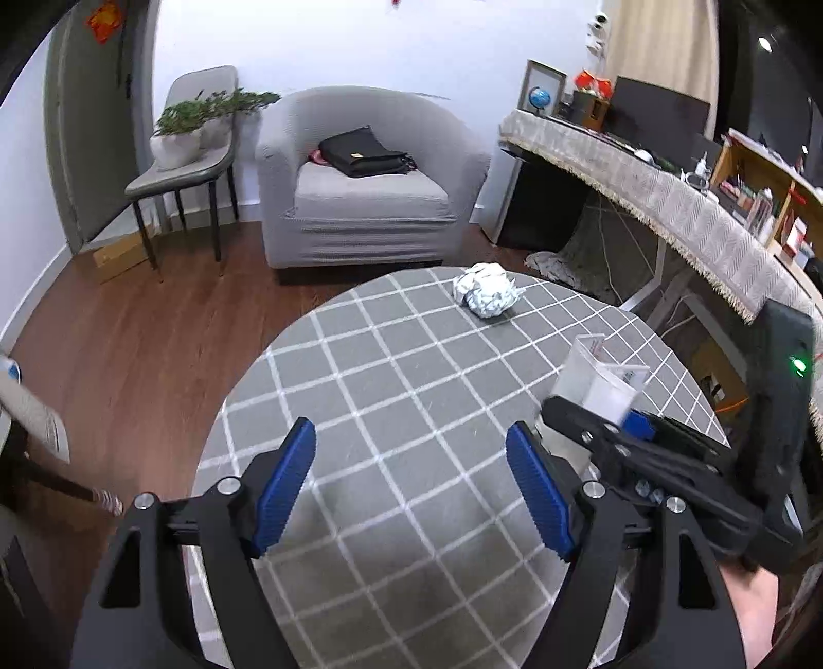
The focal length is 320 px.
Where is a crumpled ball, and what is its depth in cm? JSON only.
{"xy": [486, 290], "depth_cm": 26.1}
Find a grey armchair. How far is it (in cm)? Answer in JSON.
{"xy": [359, 205], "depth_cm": 86.9}
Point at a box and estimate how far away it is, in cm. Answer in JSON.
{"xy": [599, 381], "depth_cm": 14.5}
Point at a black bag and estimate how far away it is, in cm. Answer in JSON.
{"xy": [362, 152], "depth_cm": 98.5}
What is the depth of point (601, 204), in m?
1.289
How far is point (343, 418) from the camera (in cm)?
18.8
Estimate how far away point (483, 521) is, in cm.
15.3
